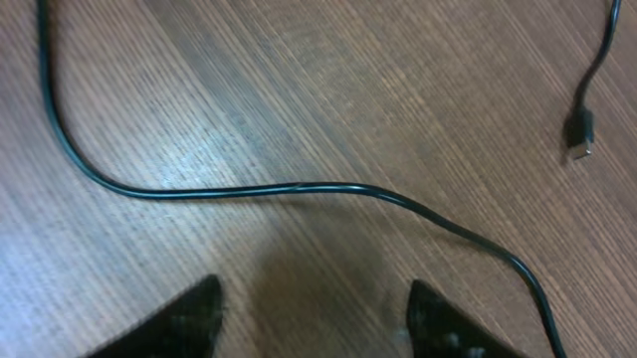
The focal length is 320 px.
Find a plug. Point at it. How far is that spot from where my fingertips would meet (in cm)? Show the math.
Where the fingertips would meet: at (315, 294), depth ≈ 9.5 cm
Plug: at (578, 128), depth ≈ 15.2 cm
Ahead = object depth - fingertip depth = 15.2 - 9.5 = 5.7 cm
Right of the fingertips ≈ 12.5 cm
Down from the fingertips ≈ -5.8 cm
Distance = √(ahead² + right² + down²) = √(5.7² + 12.5² + (-5.8)²) = 14.9 cm
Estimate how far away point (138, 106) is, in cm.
11.7
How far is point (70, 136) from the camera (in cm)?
11.1
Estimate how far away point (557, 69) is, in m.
0.16
